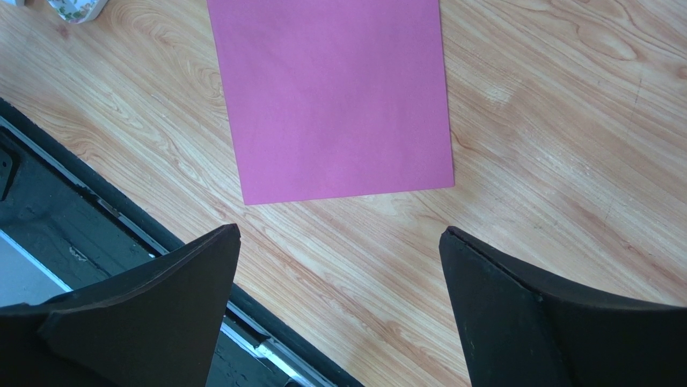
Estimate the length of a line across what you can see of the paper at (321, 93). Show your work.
Physical span ≈ 20.0 cm
Edges: (226, 102), (445, 83)
Apparent span = sqrt((445 - 226)^2 + (102 - 83)^2) = 220 px
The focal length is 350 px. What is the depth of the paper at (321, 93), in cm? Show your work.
Distance = focal length * physical span / apparent span = 350 * 20.0 / 220 = 31.8 cm
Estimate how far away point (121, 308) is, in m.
0.072
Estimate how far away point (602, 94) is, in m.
0.251
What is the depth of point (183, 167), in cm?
36.0
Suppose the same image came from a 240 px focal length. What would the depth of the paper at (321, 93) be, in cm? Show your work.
Distance = focal length * physical span / apparent span = 240 * 20.0 / 220 = 21.8 cm
